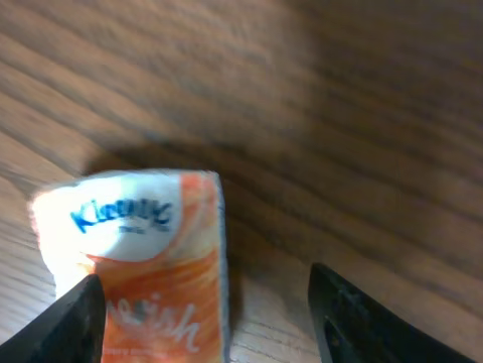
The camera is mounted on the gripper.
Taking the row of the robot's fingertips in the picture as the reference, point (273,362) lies below it.
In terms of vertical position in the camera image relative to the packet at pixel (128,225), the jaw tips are further down.
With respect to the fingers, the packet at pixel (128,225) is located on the left.
